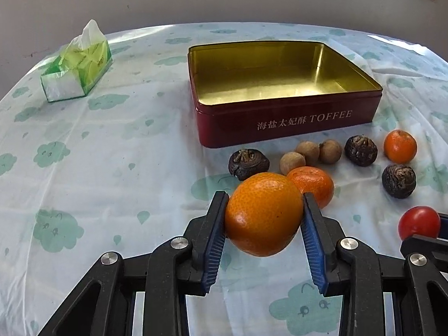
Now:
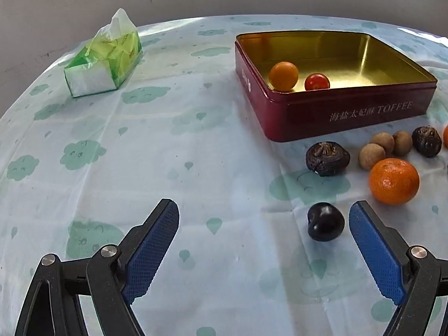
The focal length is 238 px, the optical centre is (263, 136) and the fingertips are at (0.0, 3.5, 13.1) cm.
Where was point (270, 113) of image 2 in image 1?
[201, 123]
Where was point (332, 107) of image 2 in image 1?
[263, 116]
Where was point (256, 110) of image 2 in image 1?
[196, 118]
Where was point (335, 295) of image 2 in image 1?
[235, 288]
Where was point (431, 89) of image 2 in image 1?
[377, 97]
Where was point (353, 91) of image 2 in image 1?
[281, 101]
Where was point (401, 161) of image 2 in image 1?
[315, 170]
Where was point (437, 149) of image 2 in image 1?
[371, 158]
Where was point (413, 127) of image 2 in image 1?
[348, 136]
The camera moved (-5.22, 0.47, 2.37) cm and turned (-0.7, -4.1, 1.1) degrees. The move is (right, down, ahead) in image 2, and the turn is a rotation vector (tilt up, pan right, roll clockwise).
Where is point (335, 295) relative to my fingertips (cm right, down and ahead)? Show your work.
Match in image 1: (235, 288)
Lens distortion: too large to triangulate
Estimated depth: about 11.8 cm
Right of the camera: about 4.5 cm
Down from the camera: about 9.8 cm
Offset = (right, down, depth) - fingertips = (4.5, 9.8, 11.8) - (0.0, 3.5, 13.1) = (4.5, 6.3, -1.3) cm
Between the fingers? no
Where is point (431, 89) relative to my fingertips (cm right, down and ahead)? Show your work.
Match in image 1: (377, 97)
Lens distortion: too large to triangulate
Estimated depth: about 24.2 cm
Right of the camera: about 21.3 cm
Down from the camera: about -6.0 cm
Offset = (right, down, depth) - fingertips = (21.3, -6.0, 24.2) - (0.0, 3.5, 13.1) = (21.3, -9.5, 11.1) cm
Between the fingers? no
